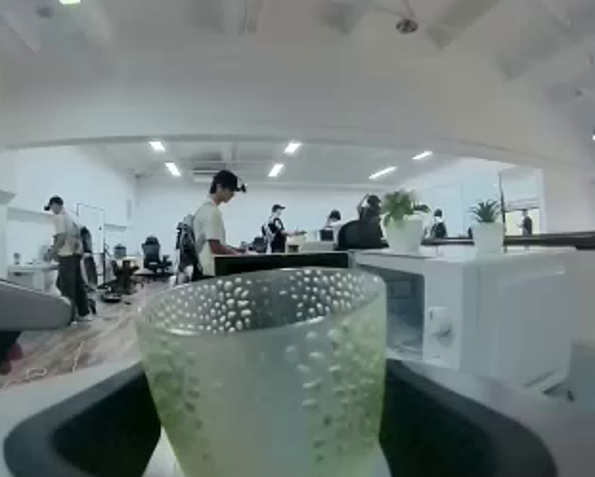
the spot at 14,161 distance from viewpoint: 257 cm.
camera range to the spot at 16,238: 269 cm.
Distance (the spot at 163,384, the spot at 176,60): 350 cm.
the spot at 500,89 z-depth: 359 cm.
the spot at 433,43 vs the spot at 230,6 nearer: The spot at 230,6.
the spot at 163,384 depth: 6 cm.
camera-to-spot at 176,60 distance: 266 cm.
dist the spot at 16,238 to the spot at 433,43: 601 cm.
